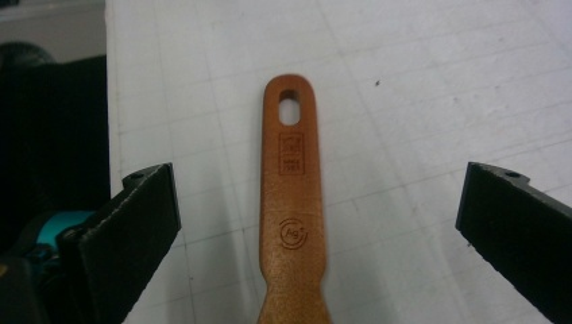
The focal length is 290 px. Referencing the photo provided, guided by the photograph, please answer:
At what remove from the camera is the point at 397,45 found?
0.534 ft

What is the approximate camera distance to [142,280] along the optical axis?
7.1 centimetres

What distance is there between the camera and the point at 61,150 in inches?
8.18

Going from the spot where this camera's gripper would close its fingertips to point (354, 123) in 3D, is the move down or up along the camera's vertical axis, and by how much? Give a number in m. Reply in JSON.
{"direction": "up", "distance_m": 0.025}

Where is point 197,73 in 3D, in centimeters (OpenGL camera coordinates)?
(-4.6, 4.5, -15.1)

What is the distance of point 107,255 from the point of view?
0.060 meters

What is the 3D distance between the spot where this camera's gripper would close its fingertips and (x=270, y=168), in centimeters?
1.8

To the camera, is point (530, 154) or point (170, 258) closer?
point (170, 258)

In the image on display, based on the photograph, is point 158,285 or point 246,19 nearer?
point 158,285

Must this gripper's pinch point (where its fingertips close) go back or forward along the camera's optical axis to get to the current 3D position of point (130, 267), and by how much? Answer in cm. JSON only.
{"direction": "back", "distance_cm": 4.5}

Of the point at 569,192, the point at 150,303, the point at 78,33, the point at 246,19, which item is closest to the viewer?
the point at 150,303

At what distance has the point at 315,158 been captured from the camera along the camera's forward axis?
124 millimetres

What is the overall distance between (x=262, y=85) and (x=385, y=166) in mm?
72

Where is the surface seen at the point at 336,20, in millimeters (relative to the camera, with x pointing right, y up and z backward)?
(29, 82, -170)

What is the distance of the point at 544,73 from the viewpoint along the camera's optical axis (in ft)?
0.513

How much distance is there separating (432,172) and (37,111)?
0.265m

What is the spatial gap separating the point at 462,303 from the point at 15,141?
0.919 ft

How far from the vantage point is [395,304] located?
4.24 inches

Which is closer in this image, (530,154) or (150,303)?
(150,303)

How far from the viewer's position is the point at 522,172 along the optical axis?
13.1 centimetres

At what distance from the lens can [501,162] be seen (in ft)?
0.437

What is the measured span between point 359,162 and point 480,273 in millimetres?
63

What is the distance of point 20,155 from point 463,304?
0.272 metres

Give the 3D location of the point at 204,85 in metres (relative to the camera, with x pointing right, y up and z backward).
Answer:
(-0.041, 0.038, -0.148)

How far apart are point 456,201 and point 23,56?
38.2cm

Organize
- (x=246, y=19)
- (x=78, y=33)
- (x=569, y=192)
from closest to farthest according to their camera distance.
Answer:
1. (x=569, y=192)
2. (x=246, y=19)
3. (x=78, y=33)

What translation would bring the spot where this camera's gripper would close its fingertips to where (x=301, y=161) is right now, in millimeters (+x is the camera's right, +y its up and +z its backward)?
(-2, 7, -10)
